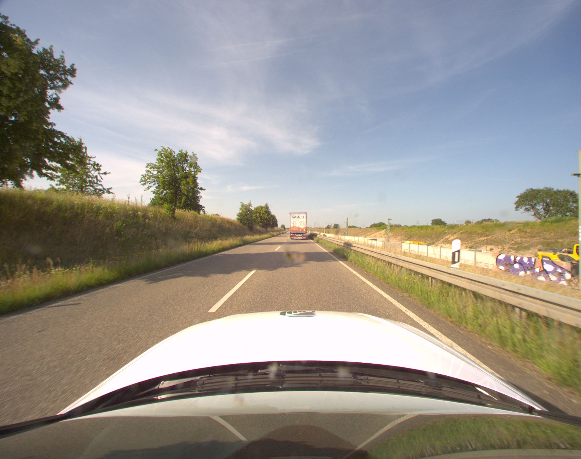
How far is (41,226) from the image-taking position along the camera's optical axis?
9.42 m

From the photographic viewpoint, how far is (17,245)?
7.57m

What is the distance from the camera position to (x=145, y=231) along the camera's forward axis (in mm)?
14992

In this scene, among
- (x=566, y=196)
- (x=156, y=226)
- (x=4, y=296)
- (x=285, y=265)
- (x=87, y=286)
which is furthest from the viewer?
(x=566, y=196)

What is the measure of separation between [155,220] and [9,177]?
454 inches

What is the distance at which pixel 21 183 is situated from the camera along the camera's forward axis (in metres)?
7.62

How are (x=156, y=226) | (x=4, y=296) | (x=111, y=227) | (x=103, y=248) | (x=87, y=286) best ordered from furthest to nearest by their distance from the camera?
(x=156, y=226)
(x=111, y=227)
(x=103, y=248)
(x=87, y=286)
(x=4, y=296)

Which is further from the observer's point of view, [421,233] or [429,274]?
[421,233]

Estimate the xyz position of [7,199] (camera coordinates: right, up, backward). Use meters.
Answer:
(-12.71, 1.25, -9.62)

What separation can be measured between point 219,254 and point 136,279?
728cm

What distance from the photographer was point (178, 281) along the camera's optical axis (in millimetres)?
6514

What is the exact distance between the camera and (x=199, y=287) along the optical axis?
5.82 metres

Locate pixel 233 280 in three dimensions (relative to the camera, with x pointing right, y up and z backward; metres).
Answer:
(-1.86, -1.56, -6.60)

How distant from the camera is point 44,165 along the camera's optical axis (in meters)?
9.36

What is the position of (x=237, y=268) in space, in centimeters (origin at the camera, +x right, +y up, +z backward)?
(-228, -160, -875)

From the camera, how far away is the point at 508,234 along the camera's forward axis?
43.8 m

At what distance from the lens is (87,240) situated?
1022 cm

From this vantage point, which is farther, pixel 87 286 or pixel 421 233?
pixel 421 233

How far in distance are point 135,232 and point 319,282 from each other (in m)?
13.2

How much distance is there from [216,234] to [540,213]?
321ft

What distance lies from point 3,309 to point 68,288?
1.21 m

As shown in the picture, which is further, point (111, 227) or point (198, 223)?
point (198, 223)

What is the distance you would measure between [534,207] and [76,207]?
4254 inches
